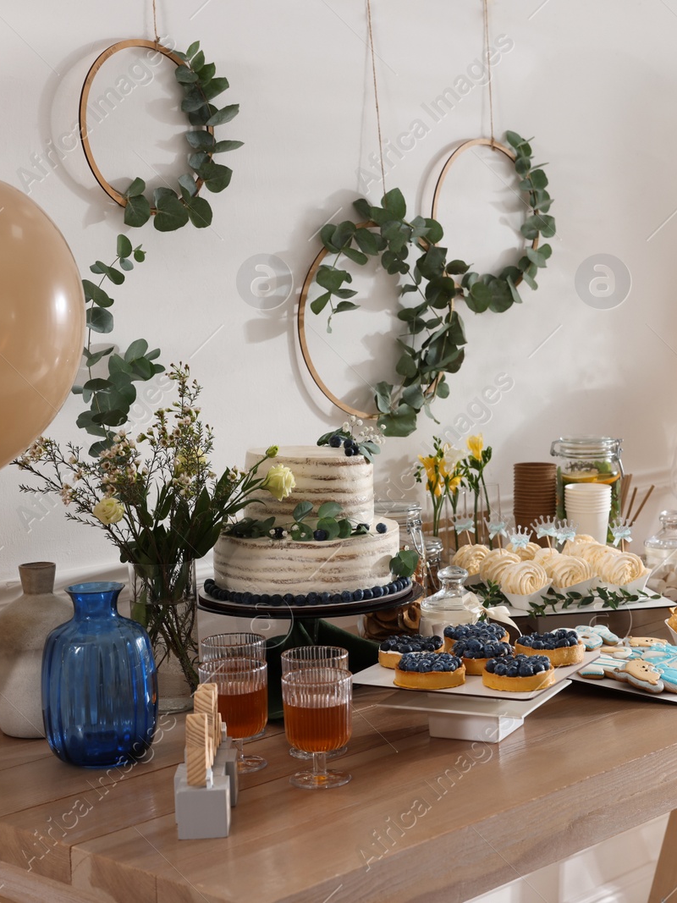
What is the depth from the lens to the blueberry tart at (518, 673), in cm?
155.9
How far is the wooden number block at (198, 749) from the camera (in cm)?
124.5
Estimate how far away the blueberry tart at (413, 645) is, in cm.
168.2
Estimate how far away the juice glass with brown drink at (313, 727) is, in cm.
141.6
